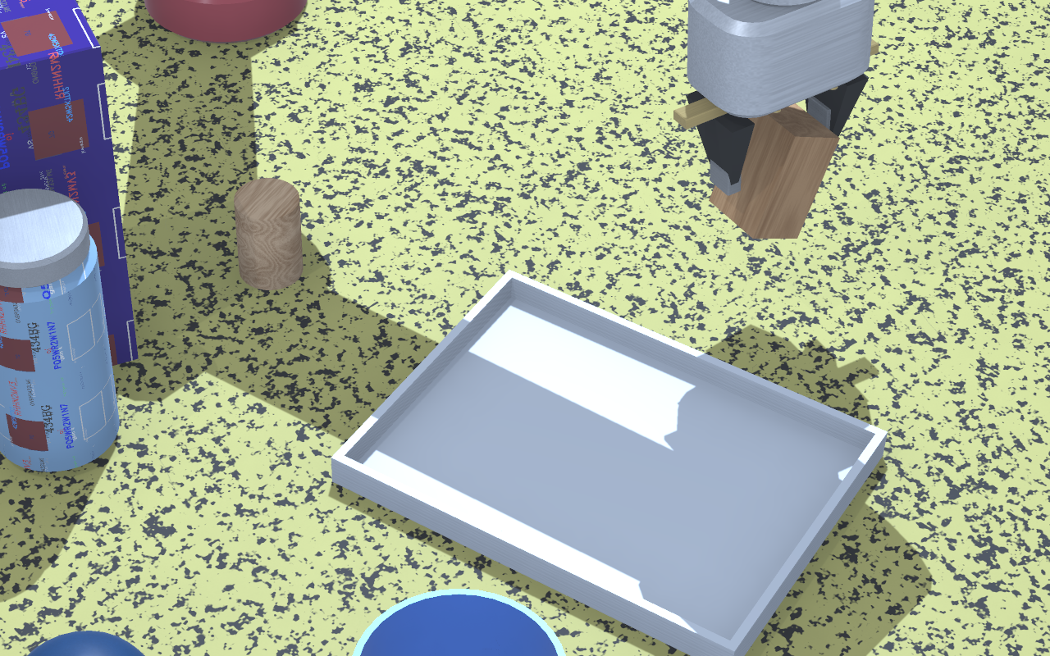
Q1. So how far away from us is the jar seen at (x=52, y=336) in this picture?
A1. Roughly 1.023 m.

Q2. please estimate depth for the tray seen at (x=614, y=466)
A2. The tray seen at (x=614, y=466) sits about 1.099 m away.

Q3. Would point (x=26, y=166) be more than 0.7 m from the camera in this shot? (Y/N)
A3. Y

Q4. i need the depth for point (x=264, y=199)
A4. It's about 1.168 m away.

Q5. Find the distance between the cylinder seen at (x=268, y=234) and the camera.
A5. The cylinder seen at (x=268, y=234) sits about 1.163 m away.

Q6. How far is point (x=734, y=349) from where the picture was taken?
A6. Estimated at 1.167 m.

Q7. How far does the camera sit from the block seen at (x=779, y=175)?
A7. Maybe 1.102 m.

